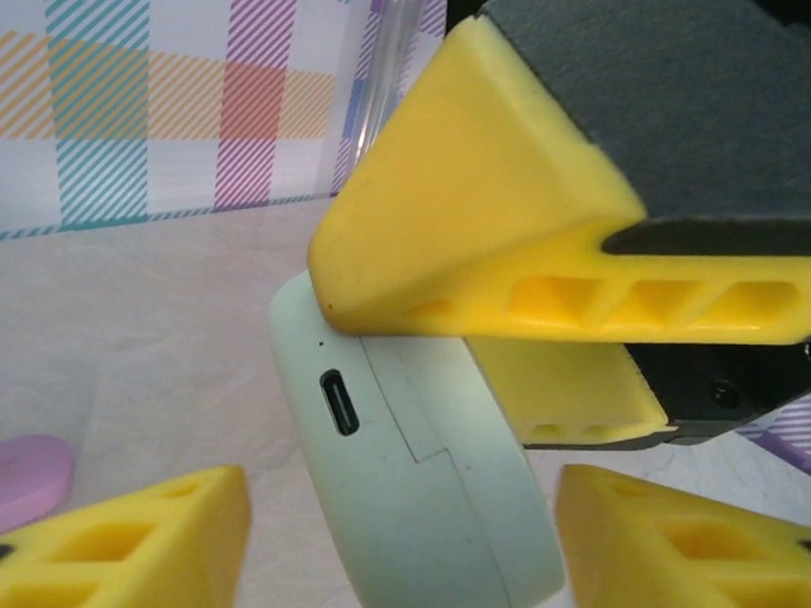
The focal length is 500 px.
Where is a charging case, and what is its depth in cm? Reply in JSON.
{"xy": [435, 506], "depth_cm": 6.3}
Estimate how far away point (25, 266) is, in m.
0.418
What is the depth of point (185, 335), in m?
0.401
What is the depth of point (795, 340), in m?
0.062
